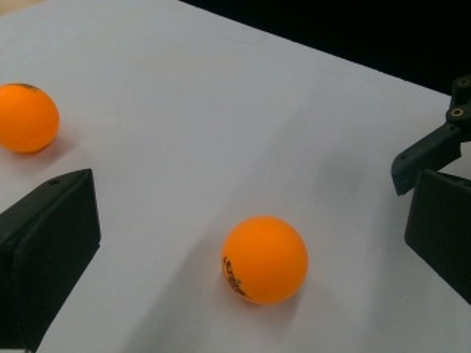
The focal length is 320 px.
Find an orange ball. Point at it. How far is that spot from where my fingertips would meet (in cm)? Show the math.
Where the fingertips would meet: pixel (246, 182), depth ~ 11.2 cm
Orange ball: pixel (19, 111), depth ~ 17.6 cm
Forward = object depth - fingertip depth = 17.6 - 11.2 = 6.4 cm
Right of the fingertips ~ -12.0 cm
Down from the fingertips ~ -3.8 cm
Total distance = sqrt(forward**2 + right**2 + down**2) = sqrt(6.4**2 + (-12.0)**2 + (-3.8)**2) = 14.1 cm
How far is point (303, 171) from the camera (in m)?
0.22
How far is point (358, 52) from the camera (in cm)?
50.7
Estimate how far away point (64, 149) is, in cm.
20.5
